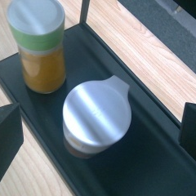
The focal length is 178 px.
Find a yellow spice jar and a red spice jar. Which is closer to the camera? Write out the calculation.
Yellow spice jar: at (39, 49), depth ≈ 25.9 cm
Red spice jar: at (96, 117), depth ≈ 19.9 cm
Comparison: 19.9 < 25.9
Closer: red spice jar
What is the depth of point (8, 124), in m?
0.081
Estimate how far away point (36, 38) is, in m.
0.241
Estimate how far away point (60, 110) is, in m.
0.346
